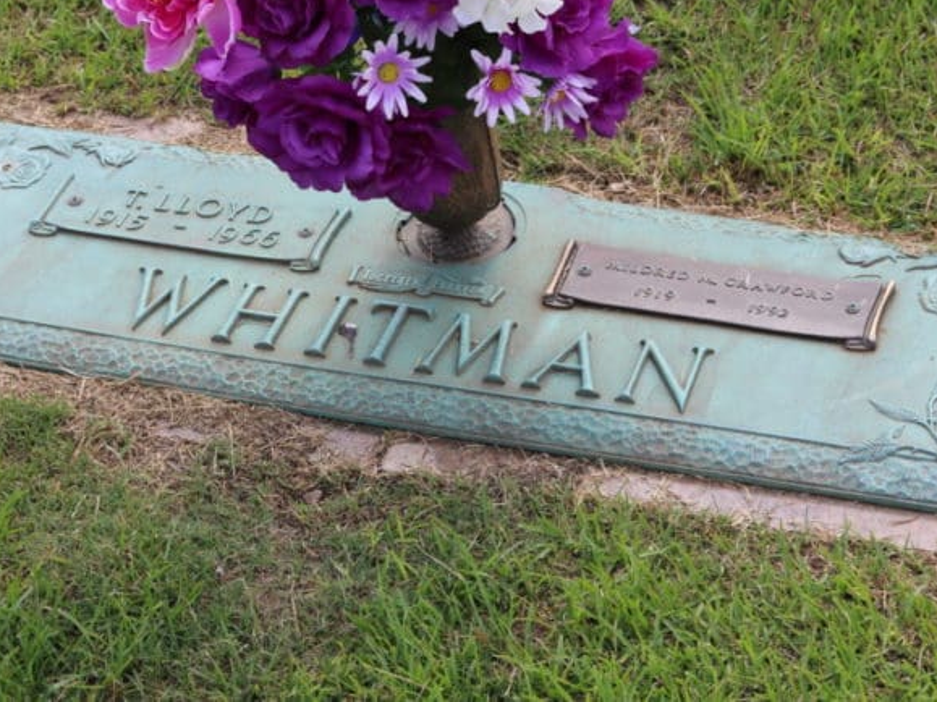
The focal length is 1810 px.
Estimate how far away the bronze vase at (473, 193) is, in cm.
335.0
